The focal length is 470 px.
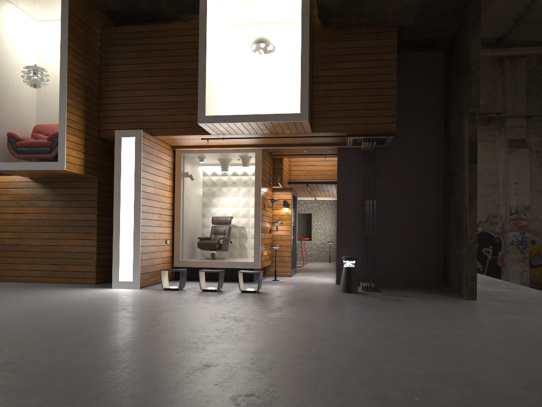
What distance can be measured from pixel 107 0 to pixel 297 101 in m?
4.33

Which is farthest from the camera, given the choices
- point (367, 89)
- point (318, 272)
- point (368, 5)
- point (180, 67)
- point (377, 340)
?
point (318, 272)

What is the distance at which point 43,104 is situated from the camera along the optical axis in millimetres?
10183

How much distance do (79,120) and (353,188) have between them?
5797mm

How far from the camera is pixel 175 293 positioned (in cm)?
843

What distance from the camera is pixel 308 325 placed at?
5583 mm

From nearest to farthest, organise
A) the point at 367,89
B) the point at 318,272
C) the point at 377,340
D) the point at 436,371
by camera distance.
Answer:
1. the point at 436,371
2. the point at 377,340
3. the point at 367,89
4. the point at 318,272

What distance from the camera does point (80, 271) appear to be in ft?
32.1

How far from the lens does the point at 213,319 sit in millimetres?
5896

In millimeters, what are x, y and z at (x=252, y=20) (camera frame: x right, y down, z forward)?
(-392, -3887, 10283)

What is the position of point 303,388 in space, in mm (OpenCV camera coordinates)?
(229, 1287, 3230)

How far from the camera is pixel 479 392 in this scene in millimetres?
3195

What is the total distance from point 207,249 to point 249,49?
15.7 feet

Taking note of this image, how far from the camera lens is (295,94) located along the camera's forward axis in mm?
10137

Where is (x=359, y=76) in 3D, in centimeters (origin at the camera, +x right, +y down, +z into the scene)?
(169, -242, 917)

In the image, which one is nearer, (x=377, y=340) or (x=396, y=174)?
(x=377, y=340)

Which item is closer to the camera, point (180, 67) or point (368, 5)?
point (368, 5)

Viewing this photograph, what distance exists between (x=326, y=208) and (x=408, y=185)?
9651 millimetres

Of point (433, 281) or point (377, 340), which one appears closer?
point (377, 340)

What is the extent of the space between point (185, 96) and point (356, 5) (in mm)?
3688

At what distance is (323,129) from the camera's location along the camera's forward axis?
9203mm

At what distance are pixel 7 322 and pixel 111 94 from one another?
574 centimetres

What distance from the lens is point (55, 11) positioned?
9.91 metres
